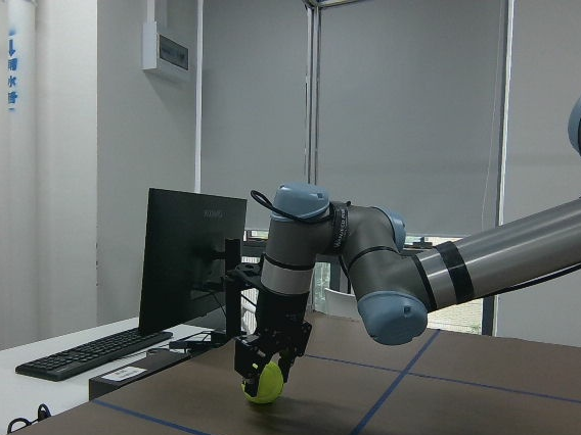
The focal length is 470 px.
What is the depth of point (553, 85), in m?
2.107
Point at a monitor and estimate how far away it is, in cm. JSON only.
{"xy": [191, 227], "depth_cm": 112.7}
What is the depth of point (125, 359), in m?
1.240
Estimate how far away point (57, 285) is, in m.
2.300
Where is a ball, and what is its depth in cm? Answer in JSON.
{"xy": [270, 382], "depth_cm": 72.8}
